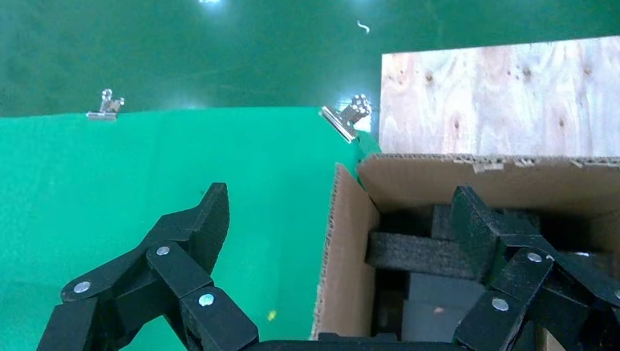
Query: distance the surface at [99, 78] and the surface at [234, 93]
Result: Roughly 34.8 centimeters
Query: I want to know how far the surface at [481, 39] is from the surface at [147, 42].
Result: Roughly 65.9 centimeters
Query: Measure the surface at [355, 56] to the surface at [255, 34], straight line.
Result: Roughly 20.7 centimeters
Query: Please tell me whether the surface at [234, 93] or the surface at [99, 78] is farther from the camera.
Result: The surface at [99, 78]
